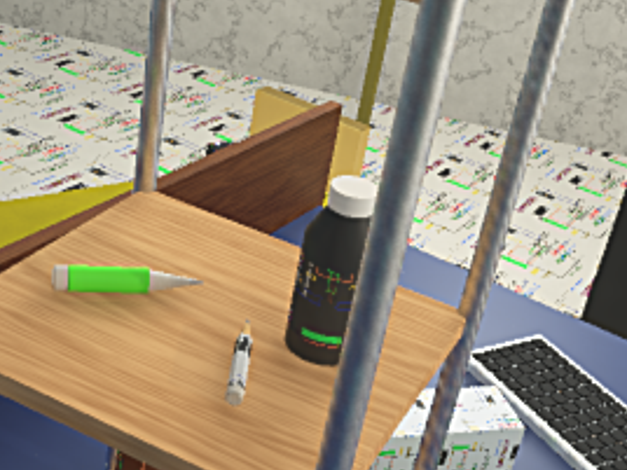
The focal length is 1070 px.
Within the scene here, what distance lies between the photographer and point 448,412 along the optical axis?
80.0 centimetres

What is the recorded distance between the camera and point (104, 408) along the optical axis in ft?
1.990

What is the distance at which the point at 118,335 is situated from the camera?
0.670 meters

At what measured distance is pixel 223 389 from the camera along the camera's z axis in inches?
25.22

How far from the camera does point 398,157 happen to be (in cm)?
44.7

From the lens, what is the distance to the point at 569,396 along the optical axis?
47.77 inches

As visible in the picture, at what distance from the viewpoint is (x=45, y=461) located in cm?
100.0

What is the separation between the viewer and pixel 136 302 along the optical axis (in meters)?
0.706

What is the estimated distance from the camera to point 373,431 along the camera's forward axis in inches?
24.80
